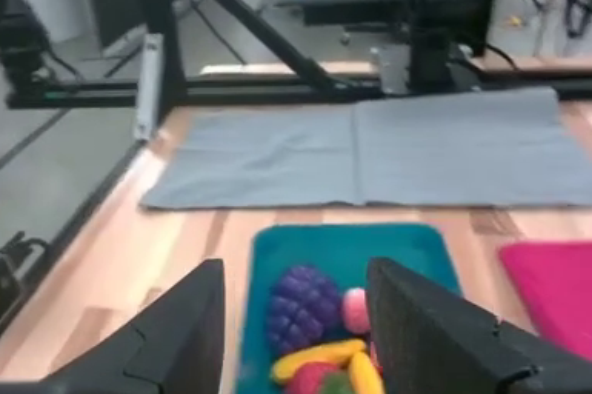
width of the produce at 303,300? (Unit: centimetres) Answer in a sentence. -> The breadth of the produce at 303,300 is about 4.7 cm.
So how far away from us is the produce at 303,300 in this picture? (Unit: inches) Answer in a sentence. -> From the lens, the produce at 303,300 is about 12.7 in away.
